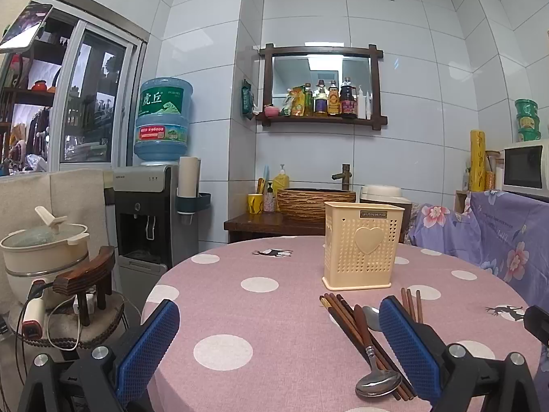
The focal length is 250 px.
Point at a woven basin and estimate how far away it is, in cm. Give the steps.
Pixel: (299, 204)
Opposite edges: (315, 222), (316, 188)
Apparent size = √((316 - 315)² + (222 - 188)²) = 34 px
Actual size ≈ 14.4 cm
Distance from the camera = focal length · actual size / apparent size = 250 · 14.4 / 34 = 105.9 cm
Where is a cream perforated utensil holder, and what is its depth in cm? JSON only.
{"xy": [362, 233], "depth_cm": 41.5}
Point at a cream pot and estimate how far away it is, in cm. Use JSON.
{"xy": [65, 241], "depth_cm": 41.9}
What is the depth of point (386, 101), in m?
1.260
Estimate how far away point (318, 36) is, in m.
1.247
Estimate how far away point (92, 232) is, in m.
0.857
